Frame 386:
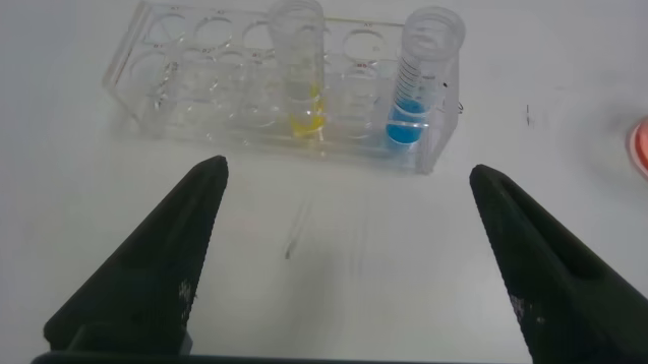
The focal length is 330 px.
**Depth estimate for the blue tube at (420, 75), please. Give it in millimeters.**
185 millimetres

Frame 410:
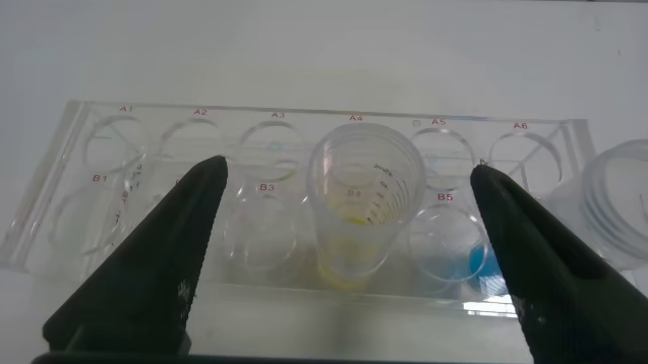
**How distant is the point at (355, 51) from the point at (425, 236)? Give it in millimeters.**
156 millimetres

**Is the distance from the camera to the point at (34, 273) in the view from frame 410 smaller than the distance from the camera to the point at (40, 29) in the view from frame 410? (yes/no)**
yes

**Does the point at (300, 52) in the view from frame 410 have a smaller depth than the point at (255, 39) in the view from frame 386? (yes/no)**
yes

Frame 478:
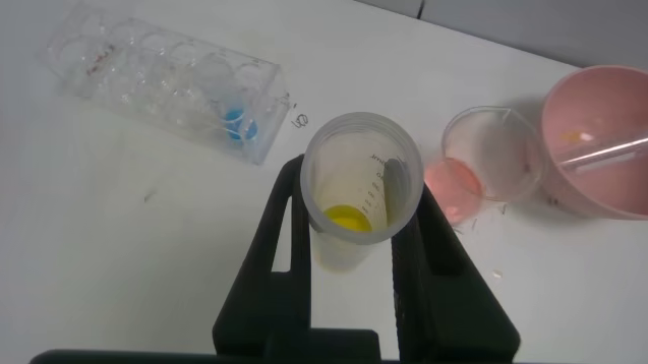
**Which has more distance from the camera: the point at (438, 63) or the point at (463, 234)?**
the point at (438, 63)

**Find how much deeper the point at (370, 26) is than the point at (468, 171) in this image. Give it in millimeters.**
68 millimetres

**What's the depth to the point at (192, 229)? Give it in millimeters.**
341 millimetres

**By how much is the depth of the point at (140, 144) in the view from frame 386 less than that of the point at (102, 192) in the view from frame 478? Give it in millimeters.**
70 millimetres

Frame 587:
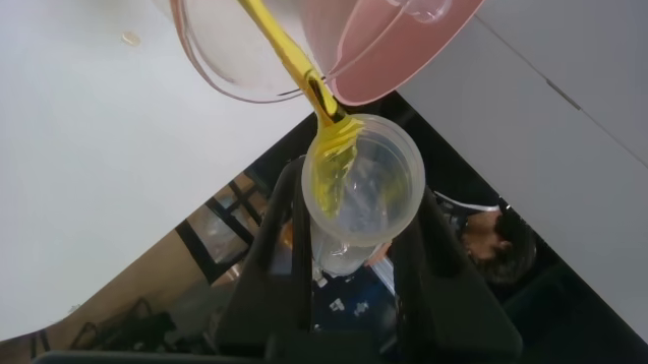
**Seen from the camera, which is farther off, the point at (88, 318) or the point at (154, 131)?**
the point at (88, 318)

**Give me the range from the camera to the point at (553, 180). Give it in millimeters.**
486 millimetres

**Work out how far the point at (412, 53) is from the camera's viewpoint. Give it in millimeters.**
260 millimetres

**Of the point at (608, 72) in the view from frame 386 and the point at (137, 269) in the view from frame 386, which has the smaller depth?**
the point at (137, 269) in the view from frame 386

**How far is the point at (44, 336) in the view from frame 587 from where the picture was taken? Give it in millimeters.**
1686 millimetres

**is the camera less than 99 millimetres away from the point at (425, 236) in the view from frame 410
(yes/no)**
no

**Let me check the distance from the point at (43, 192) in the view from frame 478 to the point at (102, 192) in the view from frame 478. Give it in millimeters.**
67 millimetres

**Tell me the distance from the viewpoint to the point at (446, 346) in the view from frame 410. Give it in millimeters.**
174 millimetres

